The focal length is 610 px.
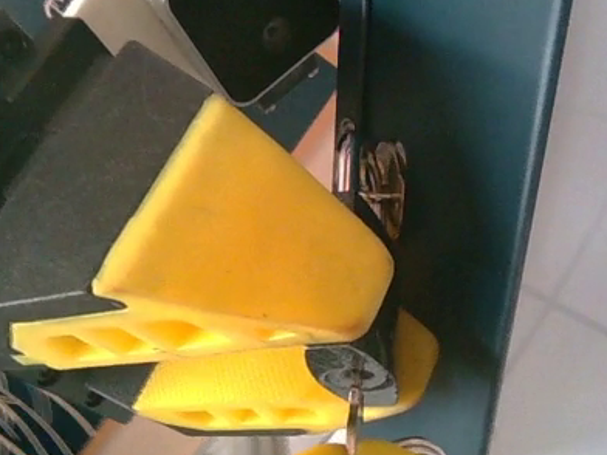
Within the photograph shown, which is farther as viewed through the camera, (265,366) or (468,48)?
(265,366)

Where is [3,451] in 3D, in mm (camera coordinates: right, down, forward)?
(-329, 246, 678)

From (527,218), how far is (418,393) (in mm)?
40

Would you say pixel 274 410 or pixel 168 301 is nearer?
pixel 168 301

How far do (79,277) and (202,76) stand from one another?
0.299 ft

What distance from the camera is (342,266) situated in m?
0.090

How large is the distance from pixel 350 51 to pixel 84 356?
8.1cm

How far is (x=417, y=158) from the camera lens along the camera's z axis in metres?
0.117

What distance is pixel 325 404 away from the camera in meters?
0.115

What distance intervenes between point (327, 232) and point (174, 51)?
91 millimetres

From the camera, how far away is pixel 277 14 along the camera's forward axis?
0.162 m

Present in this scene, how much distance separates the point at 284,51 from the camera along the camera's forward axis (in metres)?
0.168

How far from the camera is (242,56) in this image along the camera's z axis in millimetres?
162

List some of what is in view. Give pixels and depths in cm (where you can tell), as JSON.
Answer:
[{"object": "key", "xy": [352, 424]}, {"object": "box", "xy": [462, 104], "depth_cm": 10.2}]

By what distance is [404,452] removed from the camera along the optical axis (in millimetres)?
82

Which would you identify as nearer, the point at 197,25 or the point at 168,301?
the point at 168,301

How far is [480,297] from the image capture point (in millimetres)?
104

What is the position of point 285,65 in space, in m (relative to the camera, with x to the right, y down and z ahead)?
(-0.005, -0.044, 0.170)
